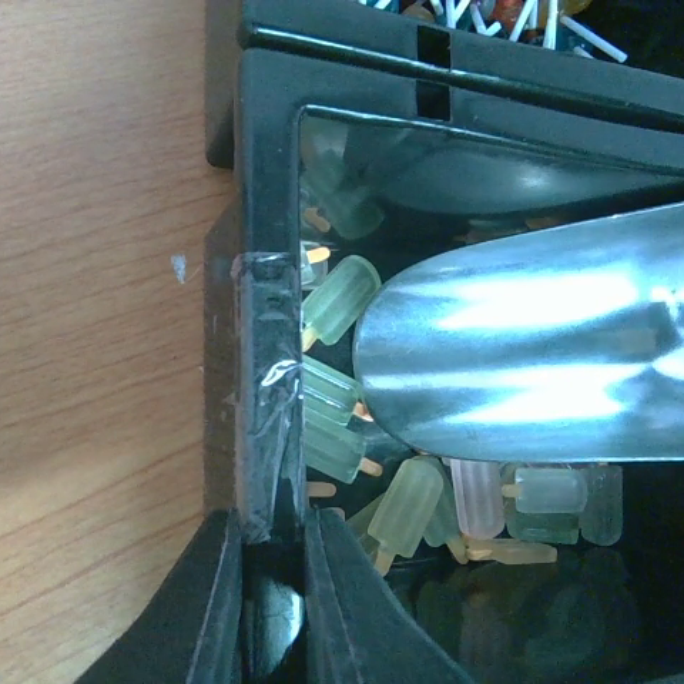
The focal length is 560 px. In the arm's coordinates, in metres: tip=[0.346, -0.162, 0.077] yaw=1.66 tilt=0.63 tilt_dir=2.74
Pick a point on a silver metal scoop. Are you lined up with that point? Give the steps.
Silver metal scoop: at (572, 342)
Spot straight below the gripper: (275, 545)
Gap right in the image ≈ 0.080 m
Gap up in the image ≈ 0.040 m
Image right, in the arm's axes = (cos(yaw), sin(yaw)) = (cos(1.66), sin(1.66)) = (-0.089, 0.996)
Image up, in the arm's axes = (-sin(yaw), cos(yaw)) = (-0.996, -0.089)
Move = gap right · image right + gap up · image up = 0.080 · (-0.089, 0.996) + 0.040 · (-0.996, -0.089) = (-0.047, 0.076) m
Goal = tip + move = (0.346, -0.162) + (-0.047, 0.076) = (0.299, -0.086) m
Distance to move = √((-0.047)² + 0.076²) = 0.089 m
Lined up (within 0.02 m)? 0.089 ≥ 0.02, so no
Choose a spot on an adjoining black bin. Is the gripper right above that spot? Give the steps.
Adjoining black bin: at (452, 164)
Spot straight below the gripper: (275, 545)
Gap right in the image ≈ 0.041 m
Gap up in the image ≈ 0.076 m
Image right, in the arm's axes = (cos(yaw), sin(yaw)) = (cos(1.66), sin(1.66)) = (-0.089, 0.996)
Image up, in the arm's axes = (-sin(yaw), cos(yaw)) = (-0.996, -0.089)
Move = gap right · image right + gap up · image up = 0.041 · (-0.089, 0.996) + 0.076 · (-0.996, -0.089) = (-0.079, 0.034) m
Goal = tip + move = (0.346, -0.162) + (-0.079, 0.034) = (0.267, -0.128) m
Distance to move = √((-0.079)² + 0.034²) = 0.086 m
Lined up (within 0.02 m)? 0.086 ≥ 0.02, so no
